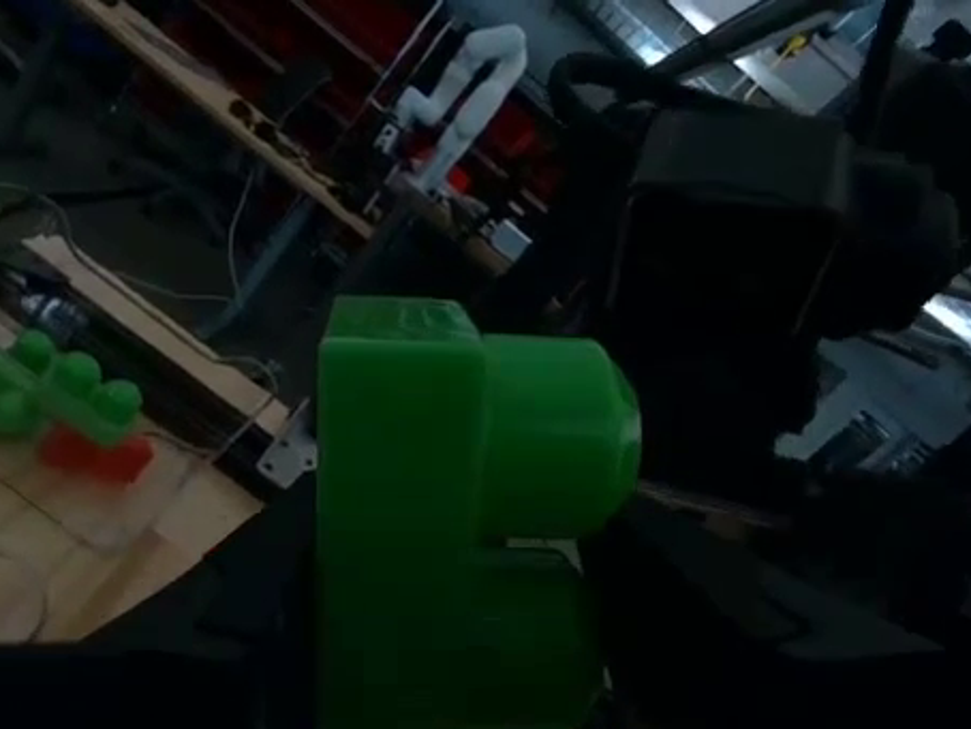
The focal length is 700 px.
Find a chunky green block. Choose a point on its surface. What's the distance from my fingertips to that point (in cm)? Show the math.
Where the fingertips would meet: pixel (466, 512), depth: about 11.0 cm
Chunky green block: pixel (24, 385), depth: about 45.7 cm
Ahead = object depth - fingertip depth = 45.7 - 11.0 = 34.7 cm
Right of the fingertips: about -26.1 cm
Down from the fingertips: about -2.3 cm
Straight-line distance = sqrt(ahead^2 + right^2 + down^2) = sqrt(34.7^2 + (-26.1)^2 + (-2.3)^2) = 43.5 cm
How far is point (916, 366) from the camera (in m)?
3.762
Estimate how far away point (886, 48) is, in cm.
18.8
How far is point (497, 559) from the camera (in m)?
0.093
